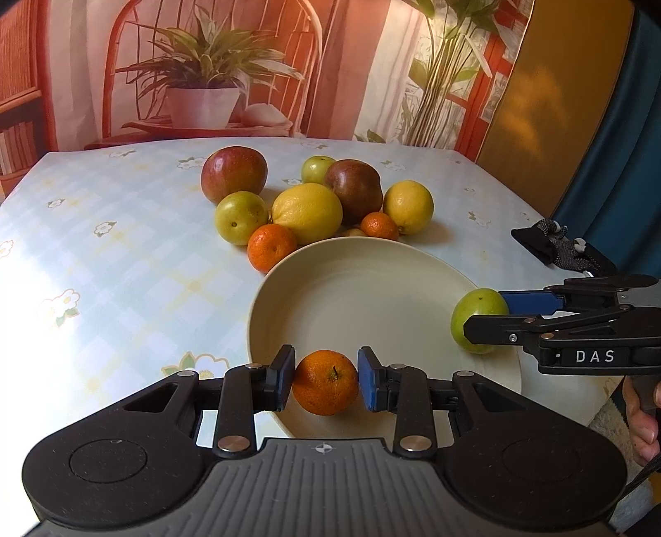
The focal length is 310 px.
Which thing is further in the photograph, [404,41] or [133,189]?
[404,41]

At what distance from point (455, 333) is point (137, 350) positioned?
0.730 feet

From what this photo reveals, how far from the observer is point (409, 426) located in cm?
6.7

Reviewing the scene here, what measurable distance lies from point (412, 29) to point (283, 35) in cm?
26.9

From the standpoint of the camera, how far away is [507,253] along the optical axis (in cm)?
35.3

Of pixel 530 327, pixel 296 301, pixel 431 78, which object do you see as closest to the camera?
pixel 530 327

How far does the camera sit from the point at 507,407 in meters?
0.073

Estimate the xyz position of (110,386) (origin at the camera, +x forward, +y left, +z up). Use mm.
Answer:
(154, 135, -67)

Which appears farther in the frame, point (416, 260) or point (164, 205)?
point (164, 205)

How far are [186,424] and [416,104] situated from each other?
0.735 meters

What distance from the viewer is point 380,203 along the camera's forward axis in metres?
0.303

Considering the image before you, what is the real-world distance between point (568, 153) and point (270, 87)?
80.7 centimetres

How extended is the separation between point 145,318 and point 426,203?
0.908 ft

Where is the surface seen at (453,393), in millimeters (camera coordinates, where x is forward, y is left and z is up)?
(90, -42, -37)

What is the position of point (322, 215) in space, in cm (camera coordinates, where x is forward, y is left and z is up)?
(25.5, 0.1, 5.4)

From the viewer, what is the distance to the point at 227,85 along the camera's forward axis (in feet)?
1.527

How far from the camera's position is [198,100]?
18.44 inches

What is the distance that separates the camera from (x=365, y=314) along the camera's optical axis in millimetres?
233

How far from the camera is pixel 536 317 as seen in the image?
0.148 m

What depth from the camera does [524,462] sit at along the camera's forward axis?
46 millimetres

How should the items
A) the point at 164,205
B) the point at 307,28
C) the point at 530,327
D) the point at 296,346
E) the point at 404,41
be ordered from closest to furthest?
the point at 530,327 → the point at 296,346 → the point at 164,205 → the point at 307,28 → the point at 404,41

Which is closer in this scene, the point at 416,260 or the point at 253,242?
the point at 253,242

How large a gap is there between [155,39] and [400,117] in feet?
1.785
